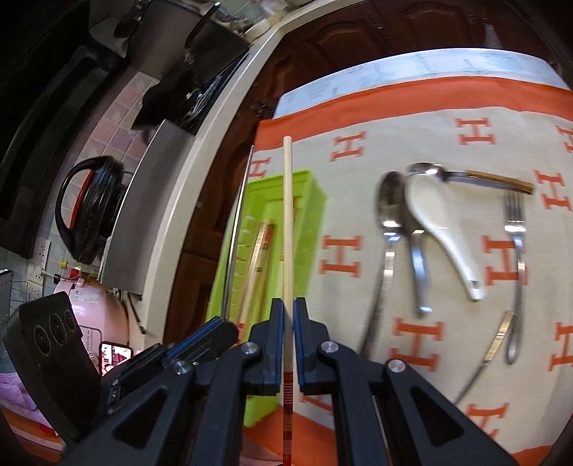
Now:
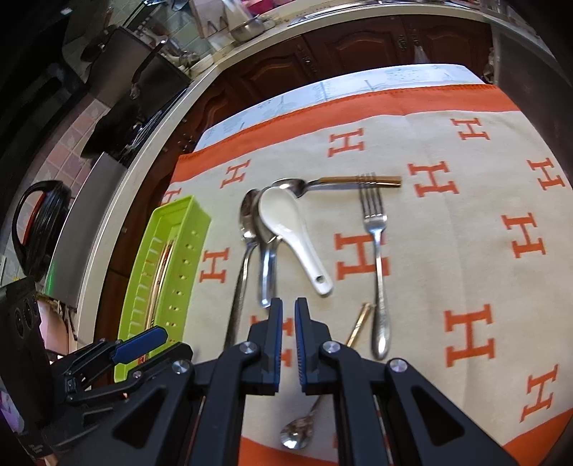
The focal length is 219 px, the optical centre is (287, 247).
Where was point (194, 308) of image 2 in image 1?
[313, 304]
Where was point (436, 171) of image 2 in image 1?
[555, 183]
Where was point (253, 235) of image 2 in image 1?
[397, 225]
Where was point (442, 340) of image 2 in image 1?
[550, 348]
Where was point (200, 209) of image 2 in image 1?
[317, 185]
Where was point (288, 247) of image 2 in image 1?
[437, 244]
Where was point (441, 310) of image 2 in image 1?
[554, 322]
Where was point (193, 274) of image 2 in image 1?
[309, 262]
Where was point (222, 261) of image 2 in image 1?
[353, 251]
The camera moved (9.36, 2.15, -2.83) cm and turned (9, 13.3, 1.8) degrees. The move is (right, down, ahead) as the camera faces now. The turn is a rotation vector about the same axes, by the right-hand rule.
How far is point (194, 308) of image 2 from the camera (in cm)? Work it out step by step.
In image 1: (313, 304)
Lens distortion: too large to triangulate
Estimated depth ≈ 24.7 cm
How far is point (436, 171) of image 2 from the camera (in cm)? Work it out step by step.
In image 1: (555, 183)
Lens distortion: too large to triangulate
Estimated depth ≈ 17.5 cm
